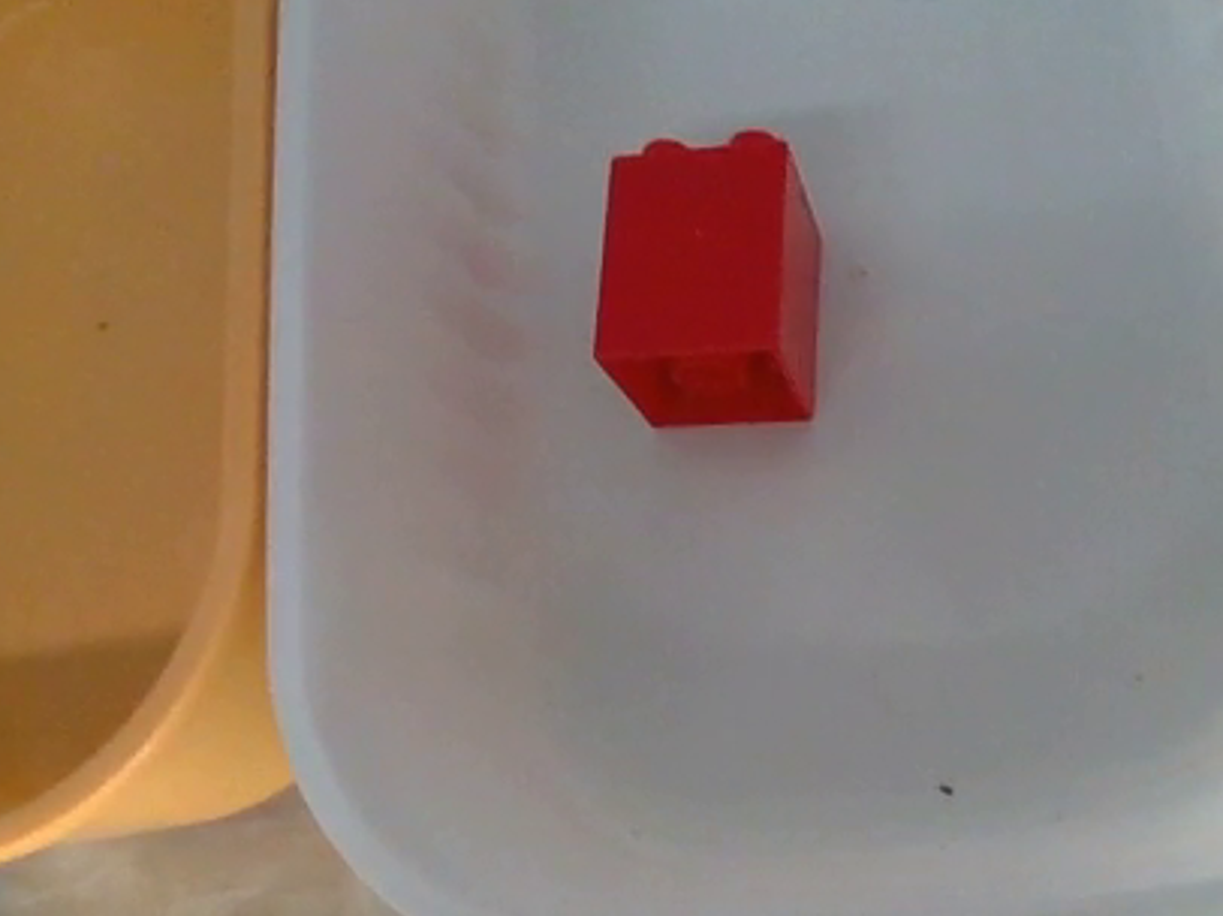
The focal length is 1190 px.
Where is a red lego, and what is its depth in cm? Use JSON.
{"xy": [709, 269], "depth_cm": 19.6}
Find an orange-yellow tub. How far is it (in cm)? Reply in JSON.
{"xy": [28, 67], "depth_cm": 28.2}
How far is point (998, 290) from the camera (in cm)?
21.7
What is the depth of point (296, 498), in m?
0.166
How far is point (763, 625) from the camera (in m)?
0.213
